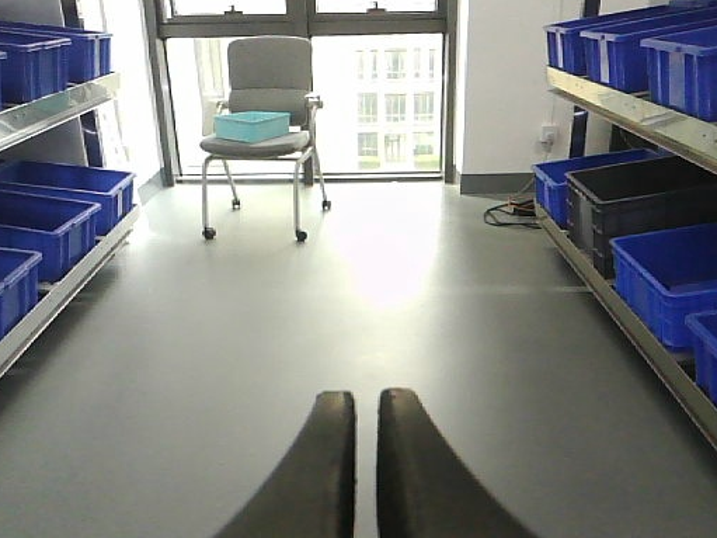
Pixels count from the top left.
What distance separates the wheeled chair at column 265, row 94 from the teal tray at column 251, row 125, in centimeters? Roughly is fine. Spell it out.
thirty-eight centimetres
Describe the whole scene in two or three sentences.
A bright room with a smooth grey floor has metal shelves on both sides, holding mostly blue plastic bins. At the far end, a grey chair on casters holds a teal bin in front of a large window, through which a pale building can be seen. Two dark gripper fingers reach in from the bottom of the view.
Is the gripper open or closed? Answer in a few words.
Slightly open, with a narrow gap.
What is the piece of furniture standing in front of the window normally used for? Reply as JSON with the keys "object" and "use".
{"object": "chair", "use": "sitting on"}
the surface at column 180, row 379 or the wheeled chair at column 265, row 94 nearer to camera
the surface at column 180, row 379
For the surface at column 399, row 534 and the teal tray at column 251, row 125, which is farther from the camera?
the teal tray at column 251, row 125
